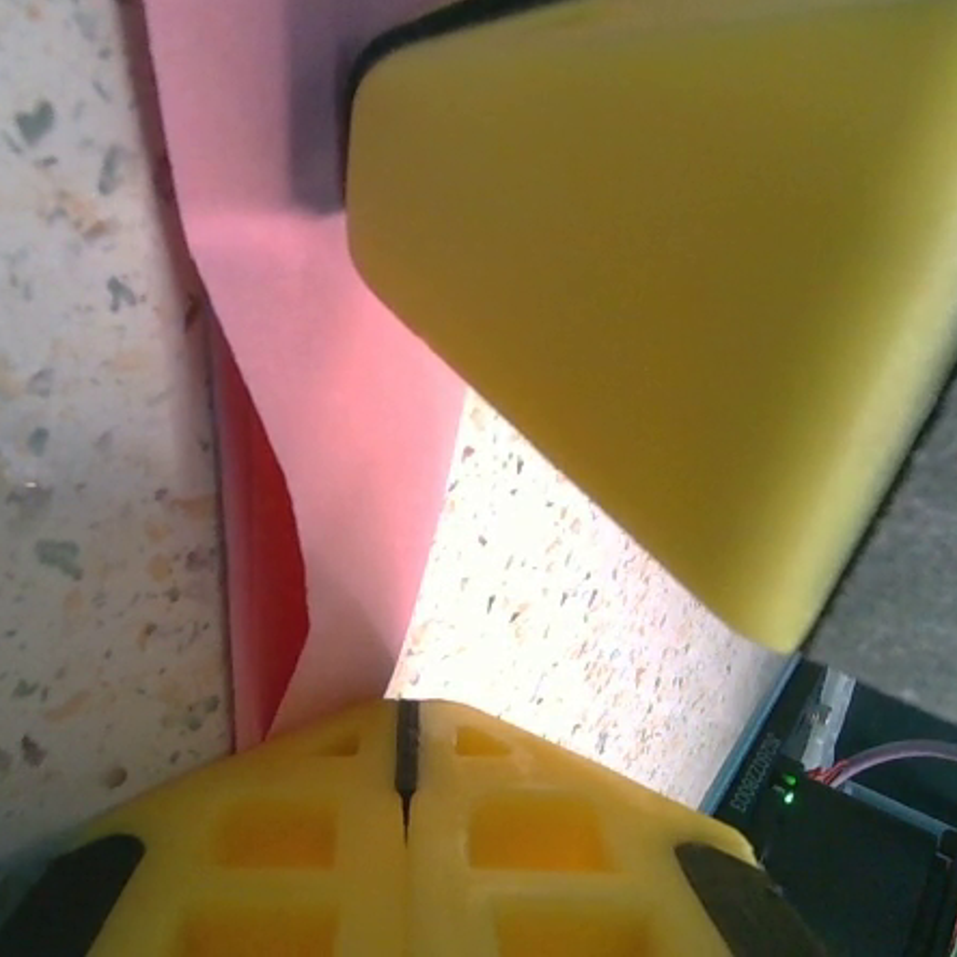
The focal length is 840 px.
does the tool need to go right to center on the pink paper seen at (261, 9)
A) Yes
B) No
B
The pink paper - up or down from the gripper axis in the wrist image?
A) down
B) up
B
